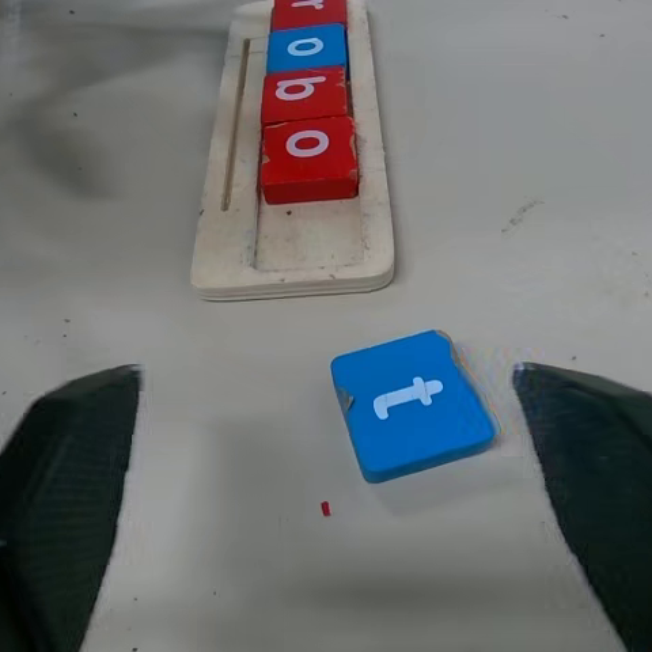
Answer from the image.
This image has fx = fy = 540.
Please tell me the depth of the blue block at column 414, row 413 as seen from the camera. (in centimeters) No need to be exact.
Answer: Relative to the camera, the blue block at column 414, row 413 sits at a depth of 12 cm.
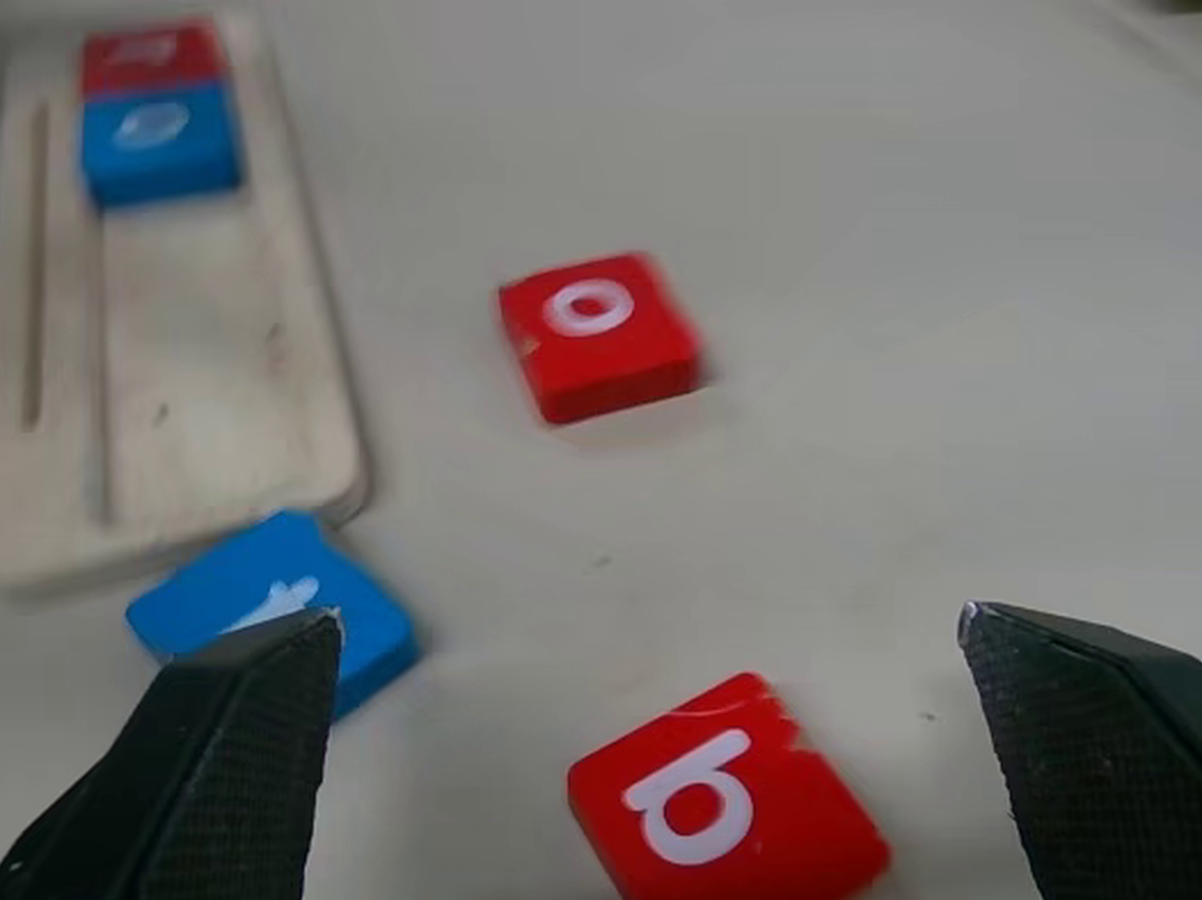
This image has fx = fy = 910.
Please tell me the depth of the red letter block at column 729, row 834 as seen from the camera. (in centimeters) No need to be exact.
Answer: Relative to the camera, the red letter block at column 729, row 834 sits at a depth of 11 cm.
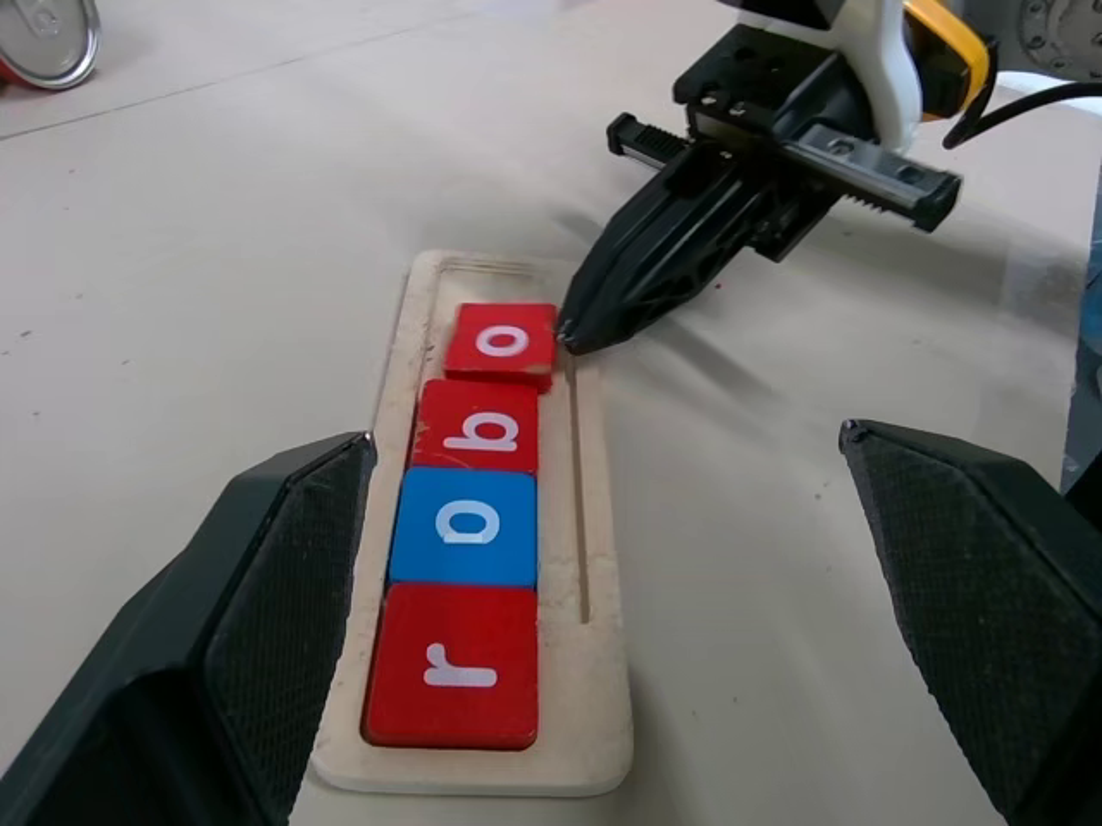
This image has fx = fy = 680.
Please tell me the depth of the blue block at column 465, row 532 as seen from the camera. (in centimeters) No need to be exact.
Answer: Relative to the camera, the blue block at column 465, row 532 sits at a depth of 15 cm.
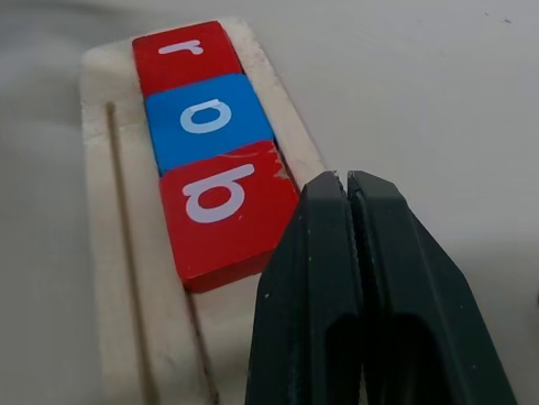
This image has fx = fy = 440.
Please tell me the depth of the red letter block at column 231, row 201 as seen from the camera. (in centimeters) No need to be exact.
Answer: Relative to the camera, the red letter block at column 231, row 201 sits at a depth of 10 cm.
